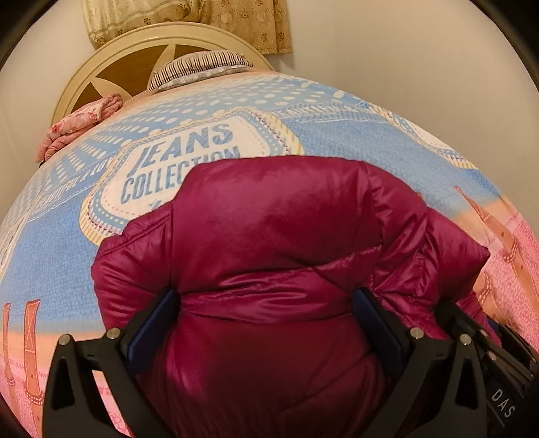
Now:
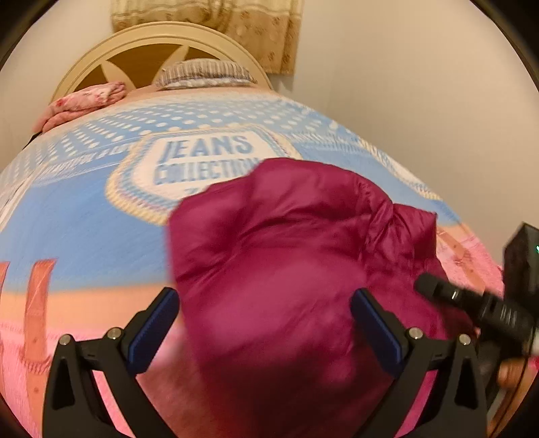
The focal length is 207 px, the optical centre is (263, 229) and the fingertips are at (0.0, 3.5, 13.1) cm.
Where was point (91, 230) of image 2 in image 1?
[62, 267]
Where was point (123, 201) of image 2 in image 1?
[91, 229]
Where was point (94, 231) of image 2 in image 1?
[64, 267]
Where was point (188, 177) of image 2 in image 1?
[155, 188]
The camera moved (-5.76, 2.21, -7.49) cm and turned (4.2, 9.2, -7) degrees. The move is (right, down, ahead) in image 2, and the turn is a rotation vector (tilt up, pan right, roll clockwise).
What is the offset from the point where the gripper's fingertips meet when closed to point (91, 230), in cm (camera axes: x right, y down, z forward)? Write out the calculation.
In image 1: (62, 267)
Lens distortion: too large to triangulate
Depth by eye ≈ 18.2 cm
Right of the camera ≈ -20.4 cm
Down from the camera ≈ 0.2 cm
From the fingertips = (right, down, depth) - fingertips = (-20.4, 0.2, 18.2) - (0.0, 3.5, 13.1) = (-20.4, -3.3, 5.1) cm
Between the fingers? no
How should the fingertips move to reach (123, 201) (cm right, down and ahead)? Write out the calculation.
In image 1: (91, 229)
Lens distortion: too large to triangulate
Depth by eye ≈ 22.9 cm
Right of the camera ≈ -18.8 cm
Down from the camera ≈ -3.7 cm
From the fingertips = (right, down, depth) - fingertips = (-18.8, -3.7, 22.9) - (0.0, 3.5, 13.1) = (-18.8, -7.2, 9.8) cm
Between the fingers? no
